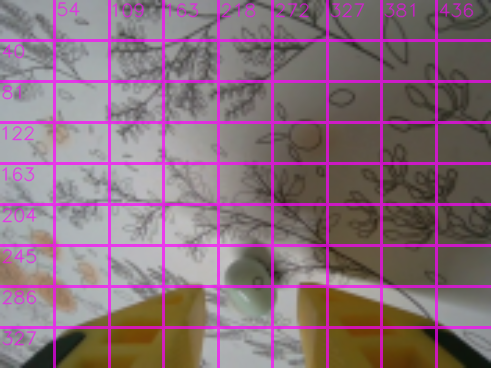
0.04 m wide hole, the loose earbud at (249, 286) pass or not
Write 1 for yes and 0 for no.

1

